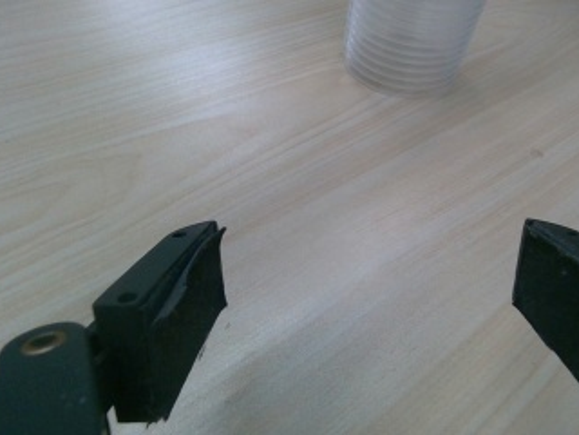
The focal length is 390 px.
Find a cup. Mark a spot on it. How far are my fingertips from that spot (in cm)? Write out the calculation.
Where the fingertips would meet: at (364, 243), depth ≈ 11.4 cm
Cup: at (409, 35), depth ≈ 19.6 cm
Ahead = object depth − fingertip depth = 19.6 − 11.4 = 8.2 cm
Right of the fingertips ≈ 3.0 cm
Down from the fingertips ≈ -9.9 cm
Straight-line distance = √(ahead² + right² + down²) = √(8.2² + 3.0² + (-9.9)²) = 13.2 cm
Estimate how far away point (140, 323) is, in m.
0.063
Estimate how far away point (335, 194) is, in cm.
17.6
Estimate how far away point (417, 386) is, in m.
0.132
